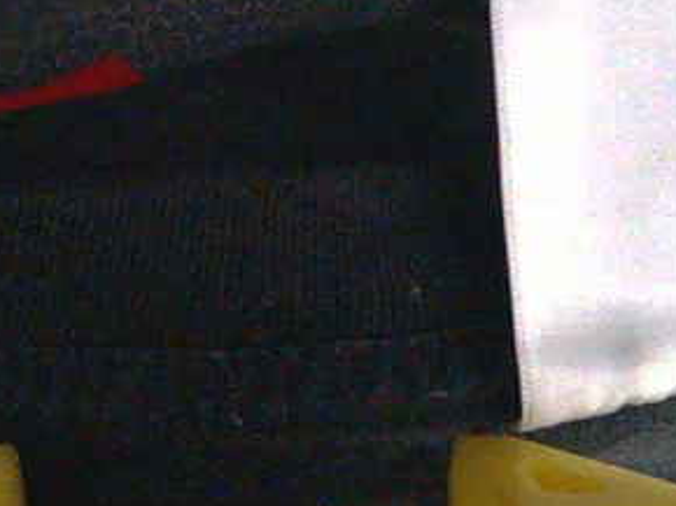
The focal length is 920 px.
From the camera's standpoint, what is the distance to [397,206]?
0.10 m

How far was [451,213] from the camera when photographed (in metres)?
0.10

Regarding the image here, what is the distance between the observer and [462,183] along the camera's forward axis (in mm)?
103

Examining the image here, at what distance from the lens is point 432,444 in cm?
10.0

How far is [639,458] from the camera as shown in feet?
0.39
